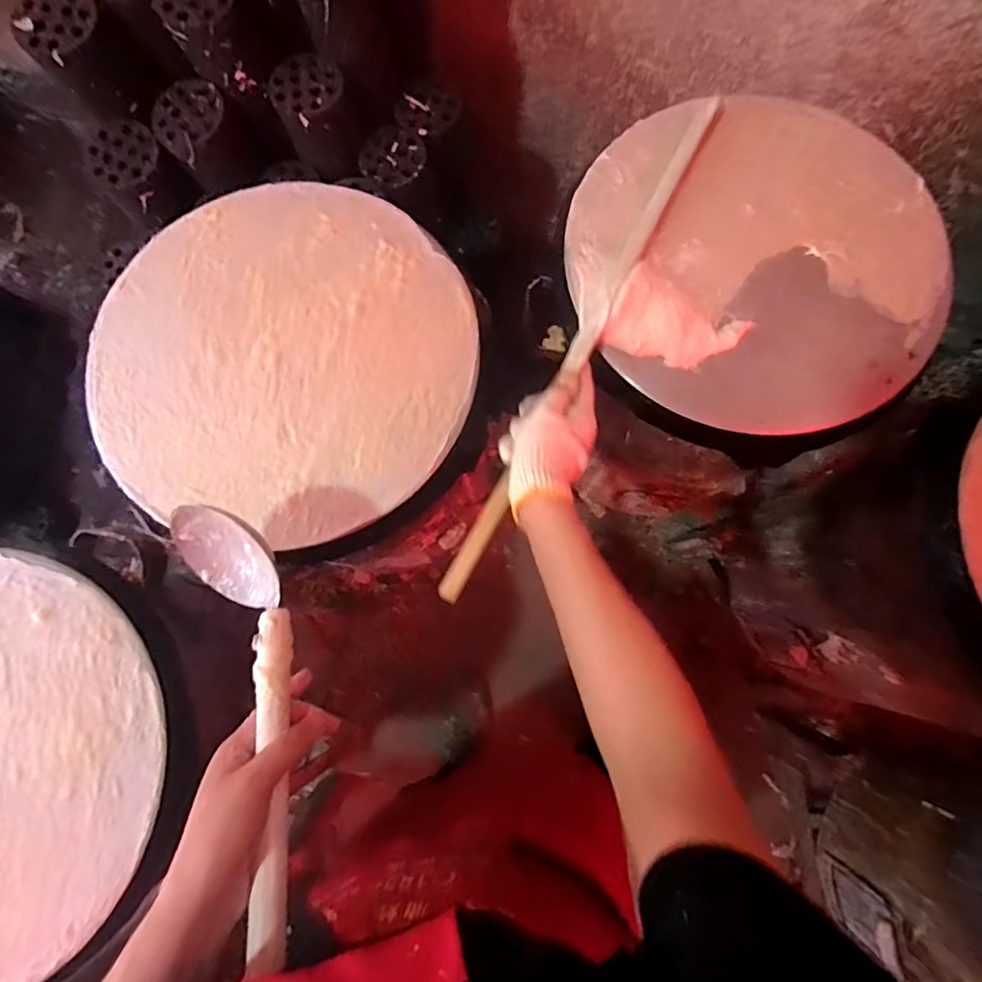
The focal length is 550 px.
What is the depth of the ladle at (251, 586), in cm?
36.4
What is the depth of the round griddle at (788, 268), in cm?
54.9
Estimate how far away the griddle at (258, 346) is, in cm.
53.7
